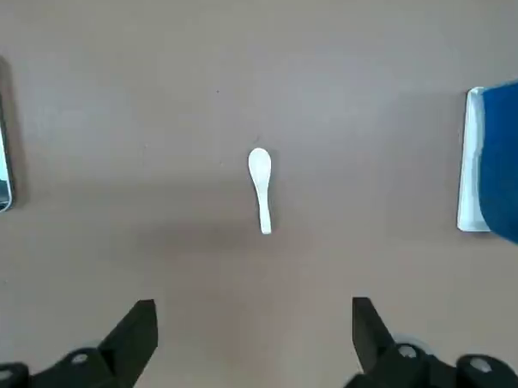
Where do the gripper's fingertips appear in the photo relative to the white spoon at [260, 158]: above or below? below
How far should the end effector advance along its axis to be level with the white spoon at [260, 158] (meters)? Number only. 0.390
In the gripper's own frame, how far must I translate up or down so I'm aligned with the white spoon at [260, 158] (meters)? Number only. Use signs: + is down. -0.050
